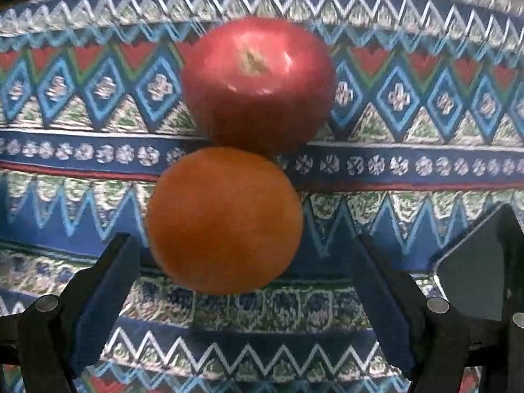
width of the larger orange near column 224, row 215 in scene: 6.2 cm
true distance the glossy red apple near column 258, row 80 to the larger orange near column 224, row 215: 5.4 cm
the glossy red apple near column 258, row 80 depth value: 12.6 cm
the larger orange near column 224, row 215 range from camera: 11.4 cm
